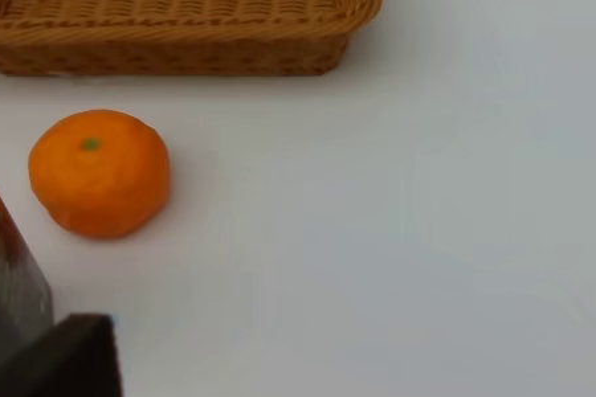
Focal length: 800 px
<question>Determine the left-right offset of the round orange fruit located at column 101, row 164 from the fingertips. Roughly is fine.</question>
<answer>Left by 16 cm</answer>
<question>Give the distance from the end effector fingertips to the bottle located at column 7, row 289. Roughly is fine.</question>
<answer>29 cm</answer>
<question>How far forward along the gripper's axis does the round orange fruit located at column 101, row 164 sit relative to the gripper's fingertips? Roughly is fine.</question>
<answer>29 cm</answer>
